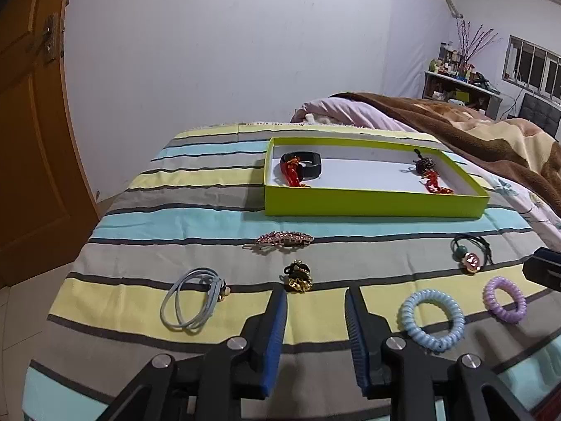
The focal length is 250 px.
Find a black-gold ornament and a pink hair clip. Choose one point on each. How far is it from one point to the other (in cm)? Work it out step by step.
Black-gold ornament: pixel (298, 276), depth ≈ 19.1 cm
Pink hair clip: pixel (283, 239), depth ≈ 22.4 cm
Gap across the image ≈ 3.1 cm
Depth gap = 22.4 − 19.1 = 3.3 cm
Distance = √(gap across the image² + depth gap²) = √(3.1² + 3.3²) = 4.5 cm
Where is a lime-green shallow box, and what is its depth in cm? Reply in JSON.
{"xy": [371, 202], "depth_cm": 25.4}
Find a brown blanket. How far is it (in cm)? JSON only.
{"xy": [525, 151], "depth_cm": 62.1}
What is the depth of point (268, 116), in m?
1.36
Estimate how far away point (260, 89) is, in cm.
123.3
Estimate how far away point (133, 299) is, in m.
0.16
